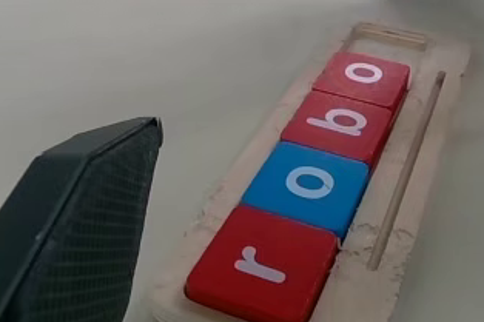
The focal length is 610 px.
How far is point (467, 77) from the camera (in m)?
0.281
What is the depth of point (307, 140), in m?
0.213
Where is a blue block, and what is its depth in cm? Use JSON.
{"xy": [305, 185], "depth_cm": 19.4}
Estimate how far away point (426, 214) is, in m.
0.210
